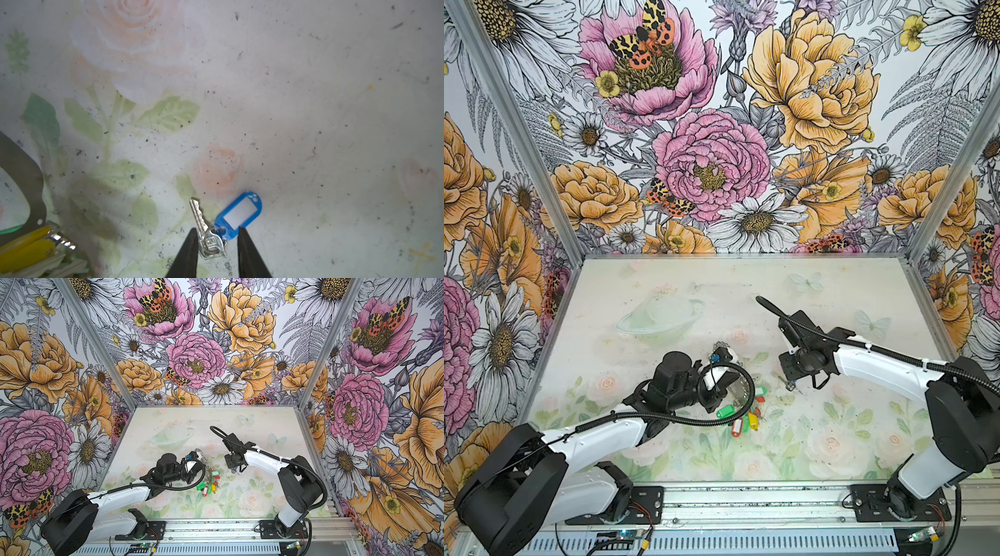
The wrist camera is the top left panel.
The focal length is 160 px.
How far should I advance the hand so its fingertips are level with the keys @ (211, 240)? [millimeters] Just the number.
31
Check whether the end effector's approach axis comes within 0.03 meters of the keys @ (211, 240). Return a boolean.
False
